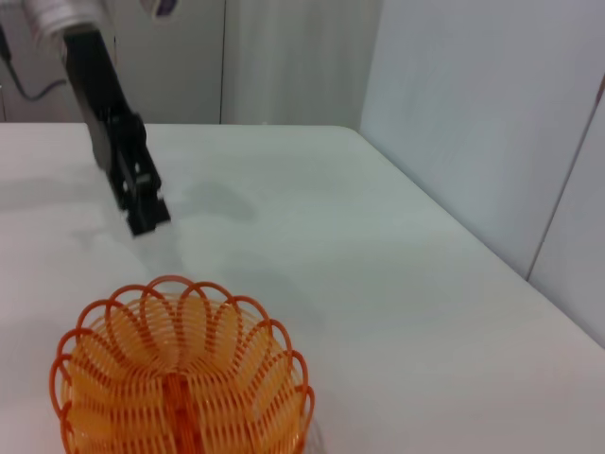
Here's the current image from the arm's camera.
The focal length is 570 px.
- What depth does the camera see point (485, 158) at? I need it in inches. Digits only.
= 25.3
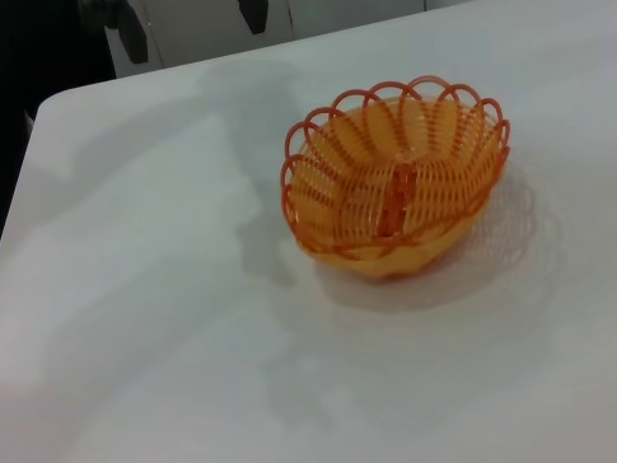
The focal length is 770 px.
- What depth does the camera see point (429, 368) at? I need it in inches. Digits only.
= 15.5
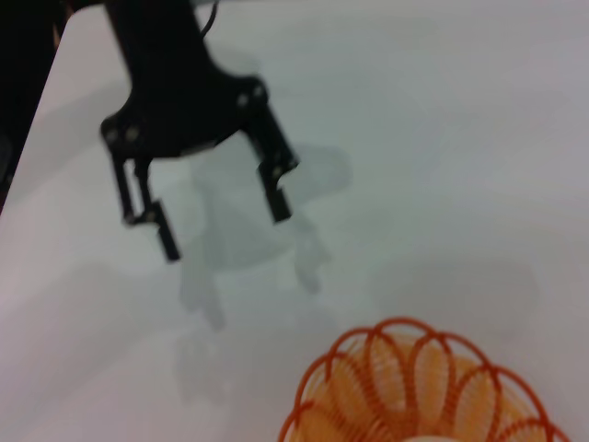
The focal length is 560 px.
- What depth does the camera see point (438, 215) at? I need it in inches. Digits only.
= 16.4
